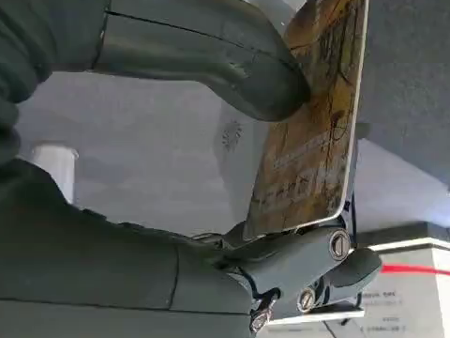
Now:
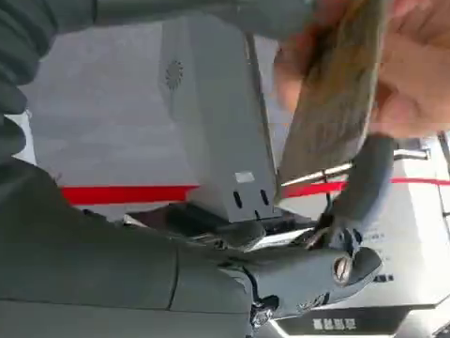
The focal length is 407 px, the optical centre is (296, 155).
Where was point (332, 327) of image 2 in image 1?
out of view
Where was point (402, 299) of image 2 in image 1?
out of view
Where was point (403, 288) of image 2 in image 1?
out of view
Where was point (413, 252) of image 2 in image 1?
out of view
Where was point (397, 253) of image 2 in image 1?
out of view
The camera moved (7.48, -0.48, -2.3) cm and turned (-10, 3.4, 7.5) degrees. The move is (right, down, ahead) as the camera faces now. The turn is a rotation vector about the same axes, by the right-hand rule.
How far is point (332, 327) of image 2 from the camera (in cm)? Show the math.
Same point in image 1: out of view, so can't triangulate
Depth ≈ 487.6 cm
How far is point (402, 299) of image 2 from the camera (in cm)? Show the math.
Same point in image 1: out of view, so can't triangulate
Depth ≈ 455.8 cm
